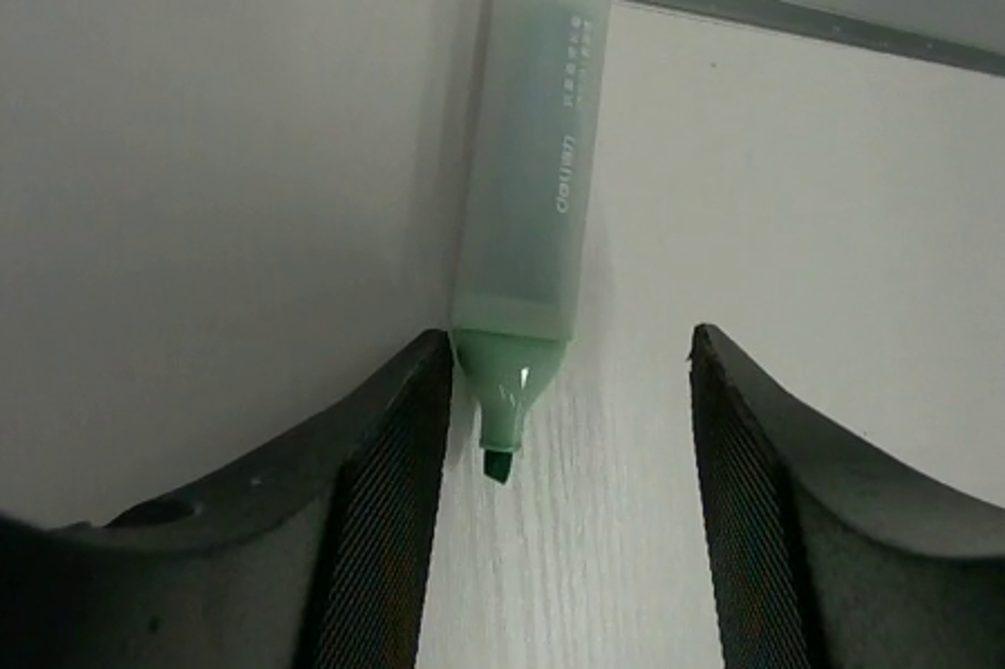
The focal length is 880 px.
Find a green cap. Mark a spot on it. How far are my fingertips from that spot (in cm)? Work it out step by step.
Where the fingertips would meet: at (562, 347), depth ≈ 14.9 cm
Green cap: at (506, 368), depth ≈ 15.3 cm
Ahead = object depth − fingertip depth = 15.3 − 14.9 = 0.4 cm
Right of the fingertips ≈ -1.0 cm
Down from the fingertips ≈ 0.4 cm
Total distance = √(ahead² + right² + down²) = √(0.4² + (-1.0)² + 0.4²) = 1.1 cm
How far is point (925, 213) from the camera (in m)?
0.259
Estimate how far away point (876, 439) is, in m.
0.238
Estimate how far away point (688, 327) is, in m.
0.191
